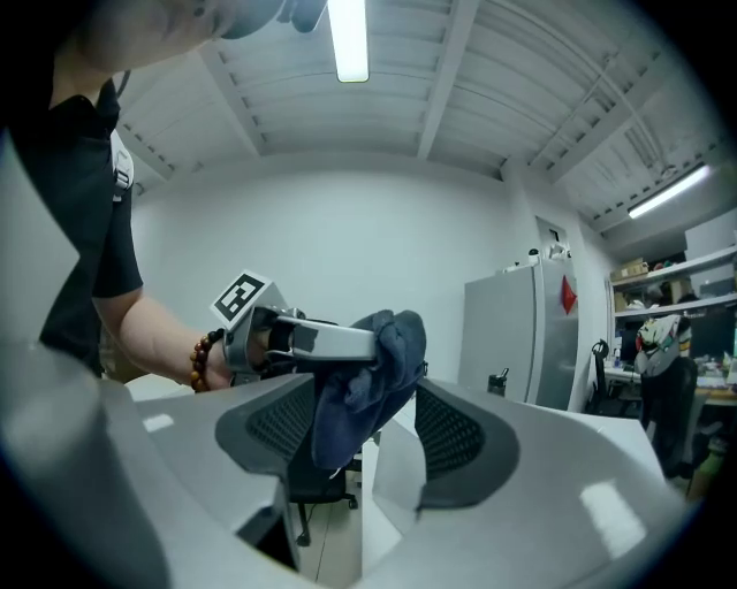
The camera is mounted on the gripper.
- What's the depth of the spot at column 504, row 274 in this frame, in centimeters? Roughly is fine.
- 78 cm
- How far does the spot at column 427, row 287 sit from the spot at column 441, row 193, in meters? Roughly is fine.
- 0.86 m
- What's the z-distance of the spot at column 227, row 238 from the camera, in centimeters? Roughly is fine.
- 123 cm
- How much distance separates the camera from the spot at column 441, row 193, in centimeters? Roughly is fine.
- 133 cm
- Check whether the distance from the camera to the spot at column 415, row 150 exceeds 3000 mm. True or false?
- false
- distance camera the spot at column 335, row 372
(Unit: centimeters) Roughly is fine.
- 14 cm
